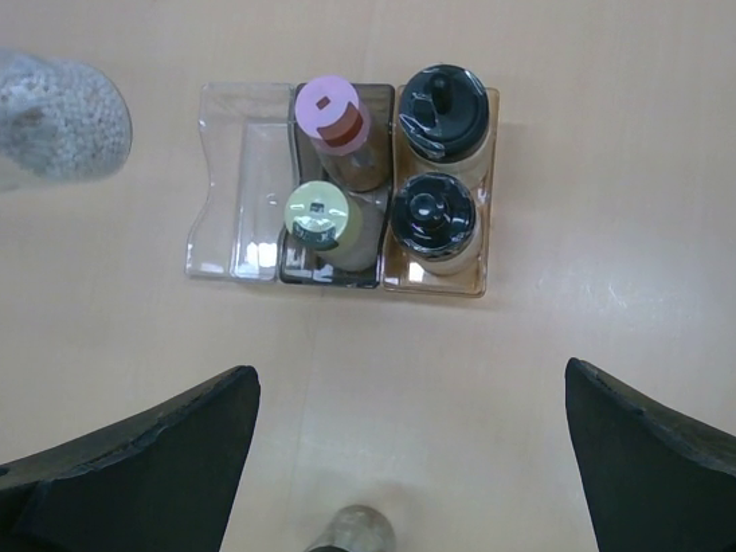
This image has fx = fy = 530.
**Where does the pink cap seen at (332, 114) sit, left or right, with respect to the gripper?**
Left.

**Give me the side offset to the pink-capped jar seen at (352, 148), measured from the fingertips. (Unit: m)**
Left: 0.049m.

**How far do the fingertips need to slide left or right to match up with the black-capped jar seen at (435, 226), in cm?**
Right: 1.1cm.

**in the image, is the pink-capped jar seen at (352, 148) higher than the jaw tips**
Yes.

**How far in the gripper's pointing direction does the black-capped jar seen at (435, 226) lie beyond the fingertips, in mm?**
178mm.

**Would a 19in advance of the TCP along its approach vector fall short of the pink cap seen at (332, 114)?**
No.

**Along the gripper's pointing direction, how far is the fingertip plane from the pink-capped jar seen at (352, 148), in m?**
0.256m.

